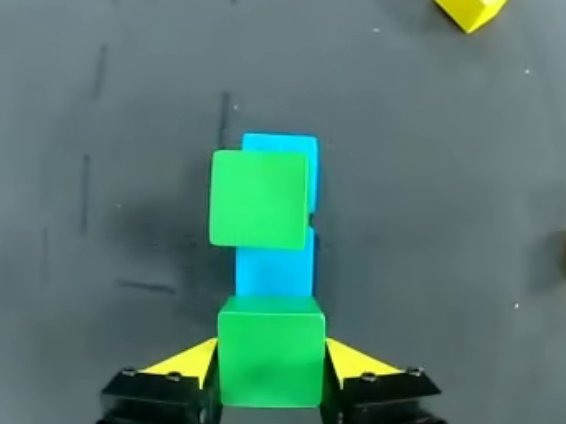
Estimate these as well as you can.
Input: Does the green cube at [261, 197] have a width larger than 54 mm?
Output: No.
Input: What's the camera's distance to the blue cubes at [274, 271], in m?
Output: About 0.134 m.
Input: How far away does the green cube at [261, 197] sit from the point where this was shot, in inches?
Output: About 4.1 in.
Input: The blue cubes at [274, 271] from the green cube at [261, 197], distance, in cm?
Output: About 4.1 cm.
